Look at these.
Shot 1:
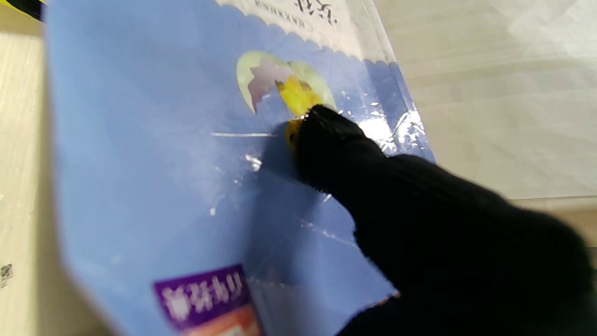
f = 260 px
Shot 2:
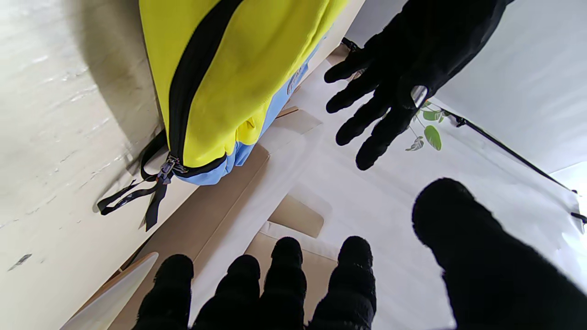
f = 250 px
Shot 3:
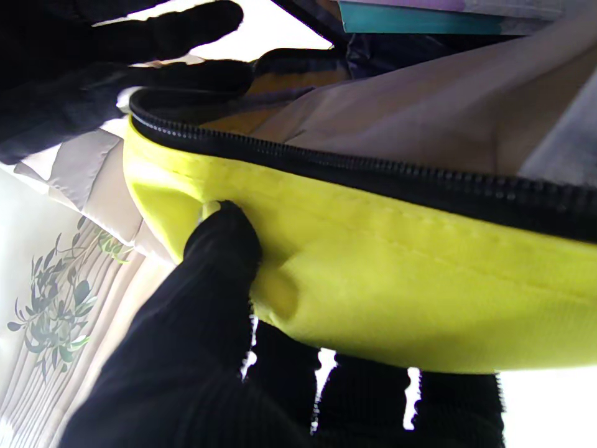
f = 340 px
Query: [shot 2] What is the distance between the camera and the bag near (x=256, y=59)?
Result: ~5.3 inches
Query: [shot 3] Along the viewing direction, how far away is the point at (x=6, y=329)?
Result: ~25.9 inches
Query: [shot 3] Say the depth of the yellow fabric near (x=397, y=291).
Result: ~3.6 inches
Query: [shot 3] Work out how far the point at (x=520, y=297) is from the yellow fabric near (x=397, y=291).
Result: ~1.1 inches
